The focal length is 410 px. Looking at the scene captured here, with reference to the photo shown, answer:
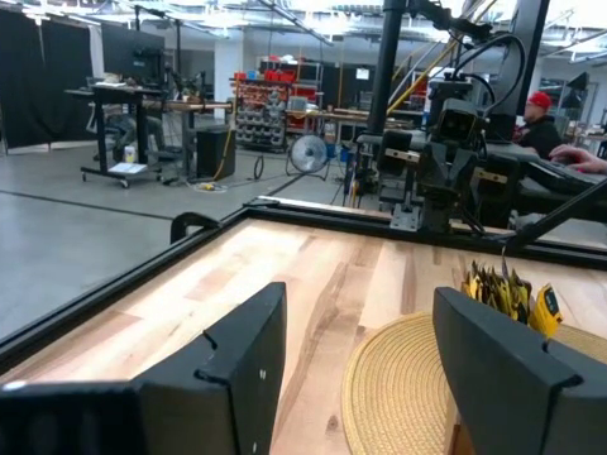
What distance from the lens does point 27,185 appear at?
10.314 ft

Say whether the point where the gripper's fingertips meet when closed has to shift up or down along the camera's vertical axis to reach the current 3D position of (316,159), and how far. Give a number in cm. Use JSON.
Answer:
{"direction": "up", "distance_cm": 65.5}

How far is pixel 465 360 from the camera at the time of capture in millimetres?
85

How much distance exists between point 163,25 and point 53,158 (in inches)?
66.41

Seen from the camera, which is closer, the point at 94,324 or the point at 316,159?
the point at 94,324

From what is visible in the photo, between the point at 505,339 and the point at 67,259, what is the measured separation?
2.475 meters

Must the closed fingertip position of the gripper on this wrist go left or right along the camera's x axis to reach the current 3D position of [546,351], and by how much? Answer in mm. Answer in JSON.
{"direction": "right", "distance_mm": 25}

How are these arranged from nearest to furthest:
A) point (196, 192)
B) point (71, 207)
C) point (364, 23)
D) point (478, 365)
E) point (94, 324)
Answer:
point (478, 365), point (94, 324), point (71, 207), point (196, 192), point (364, 23)

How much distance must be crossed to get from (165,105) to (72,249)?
6.016ft

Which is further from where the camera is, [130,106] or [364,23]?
[364,23]

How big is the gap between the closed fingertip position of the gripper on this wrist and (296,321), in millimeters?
286

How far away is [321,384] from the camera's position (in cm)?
31.3

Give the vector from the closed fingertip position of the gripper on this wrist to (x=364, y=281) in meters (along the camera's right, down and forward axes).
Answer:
(0.053, 0.041, 0.355)

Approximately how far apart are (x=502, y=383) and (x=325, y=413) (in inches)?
9.48

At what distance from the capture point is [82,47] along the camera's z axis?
3.791 m

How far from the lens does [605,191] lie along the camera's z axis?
1.769ft

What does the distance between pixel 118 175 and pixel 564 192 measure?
3.362 m

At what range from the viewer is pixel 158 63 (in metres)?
3.859

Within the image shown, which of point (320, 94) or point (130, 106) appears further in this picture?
point (320, 94)

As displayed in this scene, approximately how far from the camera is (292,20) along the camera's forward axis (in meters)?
4.124

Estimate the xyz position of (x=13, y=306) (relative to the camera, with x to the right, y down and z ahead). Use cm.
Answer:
(-123.8, 33.9, 181.1)

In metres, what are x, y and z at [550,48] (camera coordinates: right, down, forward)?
(2.263, -1.639, 3.596)

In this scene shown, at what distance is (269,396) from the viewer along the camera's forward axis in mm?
86

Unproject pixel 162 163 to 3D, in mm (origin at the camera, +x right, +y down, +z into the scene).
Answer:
(-1258, -572, 3757)

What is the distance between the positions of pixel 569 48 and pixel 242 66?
318.8 cm

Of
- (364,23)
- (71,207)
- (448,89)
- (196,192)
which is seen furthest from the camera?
(364,23)

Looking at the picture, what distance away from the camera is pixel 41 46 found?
3.602 metres
